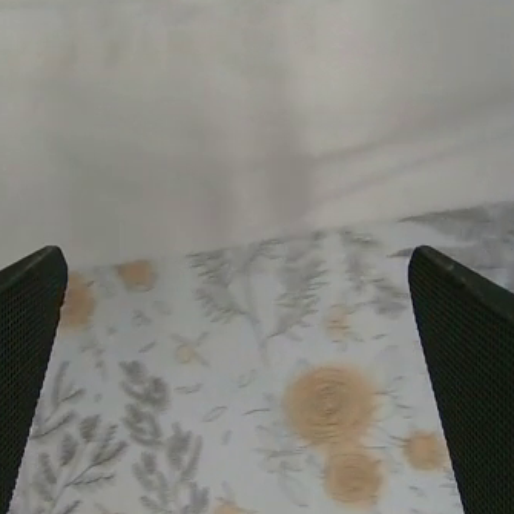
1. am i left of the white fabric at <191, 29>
no
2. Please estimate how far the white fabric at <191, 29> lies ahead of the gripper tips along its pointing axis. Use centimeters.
Estimated 15.4 cm.
